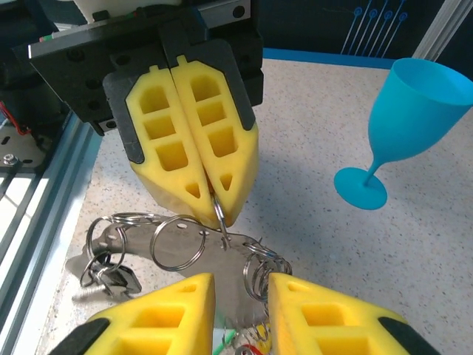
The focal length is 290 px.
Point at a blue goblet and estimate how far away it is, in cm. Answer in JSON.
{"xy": [424, 96], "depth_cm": 25.1}
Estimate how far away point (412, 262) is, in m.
0.331
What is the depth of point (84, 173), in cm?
36.4
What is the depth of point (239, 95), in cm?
11.6
